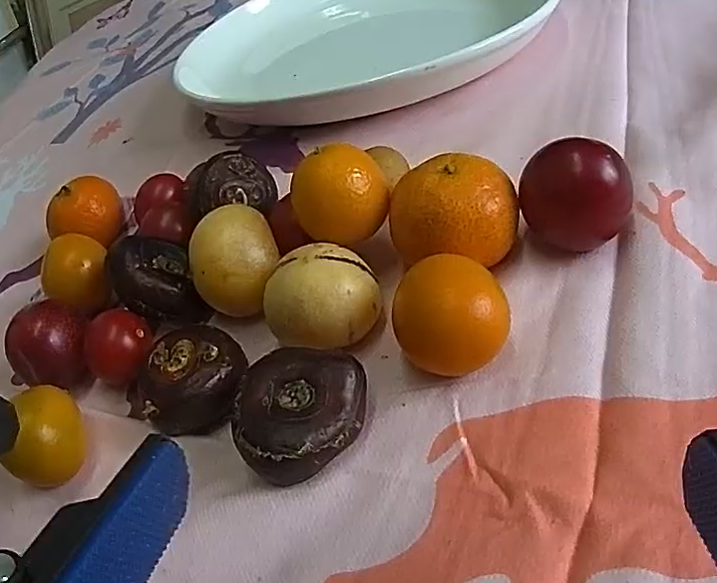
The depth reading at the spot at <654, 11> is 0.331m.
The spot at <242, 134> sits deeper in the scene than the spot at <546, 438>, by 0.185m.
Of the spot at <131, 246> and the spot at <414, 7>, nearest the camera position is the spot at <131, 246>.
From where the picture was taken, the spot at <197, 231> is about 0.231m away.
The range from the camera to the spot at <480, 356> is 0.179m.
